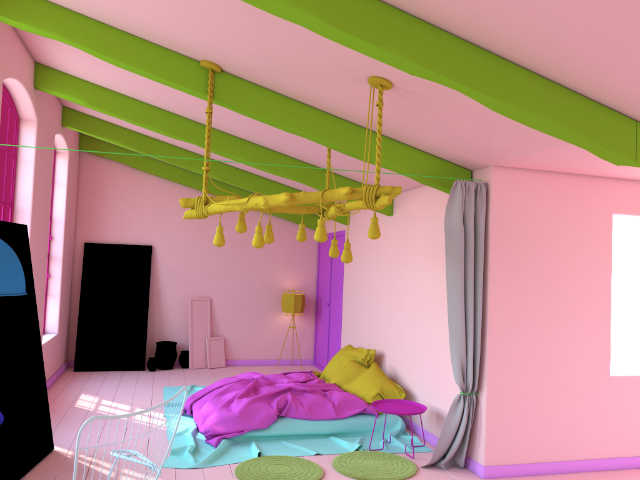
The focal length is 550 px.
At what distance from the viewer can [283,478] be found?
487 centimetres

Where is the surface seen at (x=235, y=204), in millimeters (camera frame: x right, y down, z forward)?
(-685, -337, 4482)

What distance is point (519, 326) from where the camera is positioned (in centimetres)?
530

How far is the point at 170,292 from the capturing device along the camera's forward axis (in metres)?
10.2

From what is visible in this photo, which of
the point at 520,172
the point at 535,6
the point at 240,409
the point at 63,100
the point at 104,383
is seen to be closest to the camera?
the point at 535,6

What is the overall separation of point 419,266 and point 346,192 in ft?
9.31

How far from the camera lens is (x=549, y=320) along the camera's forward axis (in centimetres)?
539

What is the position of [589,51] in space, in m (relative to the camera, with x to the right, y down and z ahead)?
(1.49, -1.08, 3.06)

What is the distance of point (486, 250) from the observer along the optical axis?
5.29 meters

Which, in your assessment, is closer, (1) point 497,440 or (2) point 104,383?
(1) point 497,440

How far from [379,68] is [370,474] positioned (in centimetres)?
354

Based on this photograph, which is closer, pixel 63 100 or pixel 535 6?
pixel 535 6

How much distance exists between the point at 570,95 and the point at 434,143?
1.73 meters

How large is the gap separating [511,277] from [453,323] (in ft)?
2.34

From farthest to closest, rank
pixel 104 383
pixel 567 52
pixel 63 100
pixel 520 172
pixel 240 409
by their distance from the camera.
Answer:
pixel 104 383 > pixel 63 100 > pixel 240 409 > pixel 520 172 > pixel 567 52

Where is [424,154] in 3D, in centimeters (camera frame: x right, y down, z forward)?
(103, -91, 545)

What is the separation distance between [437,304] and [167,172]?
19.9 feet

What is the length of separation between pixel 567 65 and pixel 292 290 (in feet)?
25.8

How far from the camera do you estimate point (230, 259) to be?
10557mm

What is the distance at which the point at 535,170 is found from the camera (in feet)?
17.7

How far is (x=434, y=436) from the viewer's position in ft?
19.9

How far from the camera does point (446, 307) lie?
5975 mm

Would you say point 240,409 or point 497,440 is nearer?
point 497,440
